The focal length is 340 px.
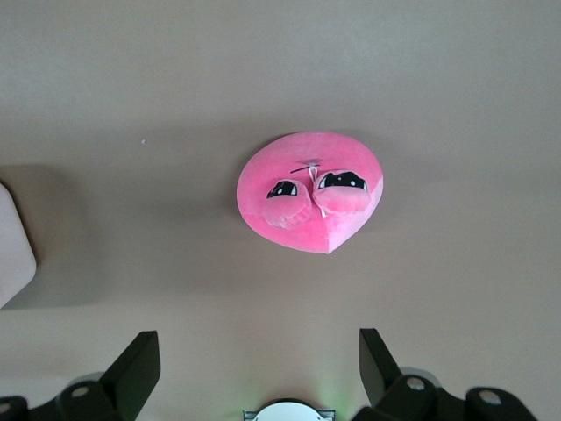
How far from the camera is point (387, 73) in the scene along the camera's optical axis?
1.496 feet

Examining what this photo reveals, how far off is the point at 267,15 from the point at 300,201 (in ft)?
0.88

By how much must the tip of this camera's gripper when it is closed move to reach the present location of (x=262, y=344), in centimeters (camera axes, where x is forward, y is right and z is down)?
(46.1, -2.6, 18.5)

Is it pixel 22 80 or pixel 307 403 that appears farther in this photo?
pixel 307 403

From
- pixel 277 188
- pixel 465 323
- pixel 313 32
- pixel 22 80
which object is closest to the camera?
pixel 277 188

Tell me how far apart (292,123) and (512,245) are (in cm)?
40.3

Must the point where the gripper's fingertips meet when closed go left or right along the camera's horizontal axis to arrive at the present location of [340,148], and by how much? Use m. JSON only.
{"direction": "right", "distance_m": 0.080}

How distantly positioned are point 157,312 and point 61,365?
0.803ft

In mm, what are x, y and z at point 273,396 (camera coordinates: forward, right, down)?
(671, -19, 368)

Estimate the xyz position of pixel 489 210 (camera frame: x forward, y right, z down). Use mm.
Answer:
(522, 321, -2)

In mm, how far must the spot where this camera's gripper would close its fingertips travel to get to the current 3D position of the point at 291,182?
209

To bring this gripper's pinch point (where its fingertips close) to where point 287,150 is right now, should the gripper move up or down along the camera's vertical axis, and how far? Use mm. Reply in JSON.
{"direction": "up", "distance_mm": 133}

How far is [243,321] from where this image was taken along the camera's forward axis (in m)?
0.61

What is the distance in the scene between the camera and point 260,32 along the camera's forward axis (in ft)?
1.45

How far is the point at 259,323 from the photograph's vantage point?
1.993 feet

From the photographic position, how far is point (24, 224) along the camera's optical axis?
0.55m

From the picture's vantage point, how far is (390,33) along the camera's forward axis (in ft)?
1.44

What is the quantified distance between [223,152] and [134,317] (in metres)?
0.35

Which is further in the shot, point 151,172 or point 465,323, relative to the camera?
point 465,323

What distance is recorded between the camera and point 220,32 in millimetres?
443

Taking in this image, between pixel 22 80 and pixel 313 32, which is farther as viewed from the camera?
pixel 22 80

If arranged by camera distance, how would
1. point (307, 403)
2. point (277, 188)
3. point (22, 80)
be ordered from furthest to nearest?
point (307, 403), point (22, 80), point (277, 188)

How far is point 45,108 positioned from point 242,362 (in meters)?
0.53

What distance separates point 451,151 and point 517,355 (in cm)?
42.0

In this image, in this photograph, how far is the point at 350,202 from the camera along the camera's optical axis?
1.077 feet

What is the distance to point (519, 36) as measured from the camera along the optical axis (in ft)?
1.43

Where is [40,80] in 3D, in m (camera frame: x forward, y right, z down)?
(0.469, -0.338, -0.184)
